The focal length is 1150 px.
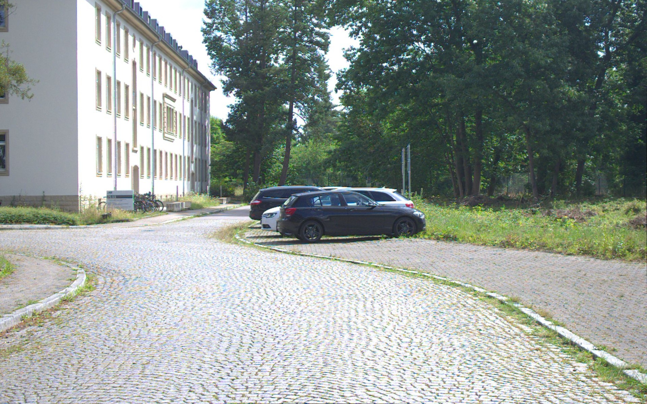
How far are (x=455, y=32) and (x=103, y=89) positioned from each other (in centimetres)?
2656

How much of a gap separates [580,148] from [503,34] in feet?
26.2

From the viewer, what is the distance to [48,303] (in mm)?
15130

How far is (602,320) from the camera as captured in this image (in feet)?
44.8

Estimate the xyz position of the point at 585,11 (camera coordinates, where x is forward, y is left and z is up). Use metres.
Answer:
(70.99, -16.26, 11.40)

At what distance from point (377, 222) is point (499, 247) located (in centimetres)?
482

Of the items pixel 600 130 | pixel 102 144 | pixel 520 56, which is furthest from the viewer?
pixel 600 130

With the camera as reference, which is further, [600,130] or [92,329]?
[600,130]

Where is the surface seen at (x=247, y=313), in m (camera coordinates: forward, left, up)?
(13.90, 0.89, -1.39)

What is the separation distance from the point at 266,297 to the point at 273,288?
151cm

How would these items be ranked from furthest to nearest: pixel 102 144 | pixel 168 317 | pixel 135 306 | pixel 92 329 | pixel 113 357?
pixel 102 144, pixel 135 306, pixel 168 317, pixel 92 329, pixel 113 357

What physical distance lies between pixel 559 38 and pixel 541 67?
3230mm

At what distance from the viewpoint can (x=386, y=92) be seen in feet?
261

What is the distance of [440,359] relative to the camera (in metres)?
10.4

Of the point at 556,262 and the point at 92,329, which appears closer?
the point at 92,329

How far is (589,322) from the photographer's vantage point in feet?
44.2

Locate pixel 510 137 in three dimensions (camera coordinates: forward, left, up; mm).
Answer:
(71212, -11652, 3693)

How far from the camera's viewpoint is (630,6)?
247 ft

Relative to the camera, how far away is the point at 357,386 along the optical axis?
8.79m

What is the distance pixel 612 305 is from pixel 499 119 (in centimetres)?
6484

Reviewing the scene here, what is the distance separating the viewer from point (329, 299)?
15.7 meters

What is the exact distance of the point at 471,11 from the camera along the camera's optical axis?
79163mm

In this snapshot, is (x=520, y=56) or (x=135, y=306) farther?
(x=520, y=56)
